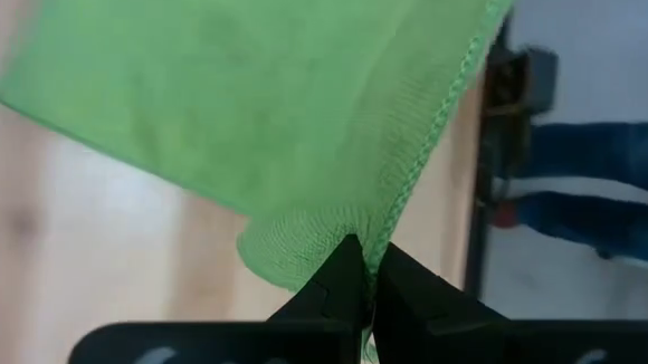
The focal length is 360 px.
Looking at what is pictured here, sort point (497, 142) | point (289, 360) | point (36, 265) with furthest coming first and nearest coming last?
point (497, 142), point (36, 265), point (289, 360)

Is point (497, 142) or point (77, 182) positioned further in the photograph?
point (497, 142)

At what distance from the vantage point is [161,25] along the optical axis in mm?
262

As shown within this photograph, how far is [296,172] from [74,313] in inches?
7.29

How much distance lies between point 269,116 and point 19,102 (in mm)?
168

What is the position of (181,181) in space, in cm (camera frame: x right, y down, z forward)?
(-10.4, 0.0, 26.4)

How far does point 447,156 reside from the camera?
0.998ft

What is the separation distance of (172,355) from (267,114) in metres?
0.252

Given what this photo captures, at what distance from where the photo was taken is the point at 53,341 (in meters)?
0.248

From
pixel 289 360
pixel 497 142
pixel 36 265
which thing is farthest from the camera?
pixel 497 142

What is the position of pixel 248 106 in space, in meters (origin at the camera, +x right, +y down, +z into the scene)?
(-0.057, -0.057, 0.273)

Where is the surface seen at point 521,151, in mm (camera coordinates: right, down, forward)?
(153, -24, 278)

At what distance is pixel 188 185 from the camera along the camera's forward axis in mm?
265

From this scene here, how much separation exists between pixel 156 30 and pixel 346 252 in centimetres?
24.8

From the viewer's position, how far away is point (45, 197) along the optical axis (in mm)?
248

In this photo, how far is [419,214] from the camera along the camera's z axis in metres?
0.299

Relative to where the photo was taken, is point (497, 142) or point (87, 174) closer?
point (87, 174)

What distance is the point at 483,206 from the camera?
0.311 meters

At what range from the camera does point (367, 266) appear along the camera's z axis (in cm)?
8.6

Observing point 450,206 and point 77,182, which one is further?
point 450,206

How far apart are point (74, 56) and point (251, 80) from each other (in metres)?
0.121

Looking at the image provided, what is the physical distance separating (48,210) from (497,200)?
0.348 metres

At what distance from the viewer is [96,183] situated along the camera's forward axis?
0.832ft
